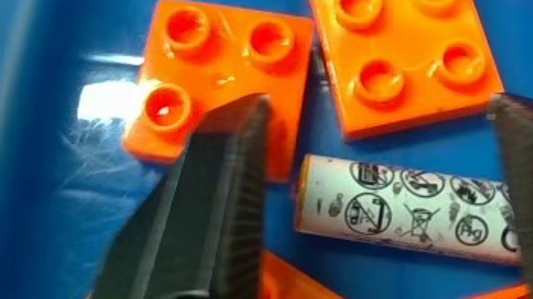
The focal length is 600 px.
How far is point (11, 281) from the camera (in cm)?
10.7
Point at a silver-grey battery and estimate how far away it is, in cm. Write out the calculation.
Position in the image: (359, 201)
Edges: (404, 247), (416, 170)
Size in the image = √((416 − 404)² + (247 − 170)²) = 78 px
True size ≈ 1.4 cm
Depth = focal length × true size / size in the image = 600 × 1.4 / 78 = 10.8 cm
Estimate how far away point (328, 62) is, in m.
0.12
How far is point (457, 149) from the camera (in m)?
0.12
